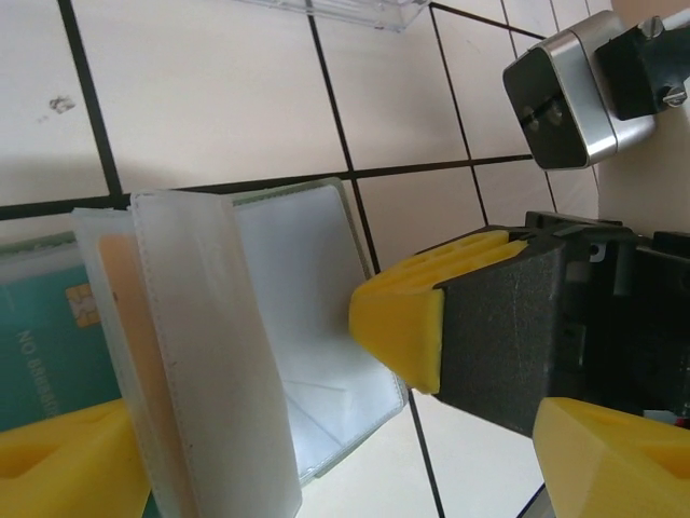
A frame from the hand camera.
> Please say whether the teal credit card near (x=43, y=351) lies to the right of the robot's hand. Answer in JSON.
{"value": false}
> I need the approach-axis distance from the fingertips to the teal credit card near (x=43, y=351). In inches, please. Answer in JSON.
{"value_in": 0.5}
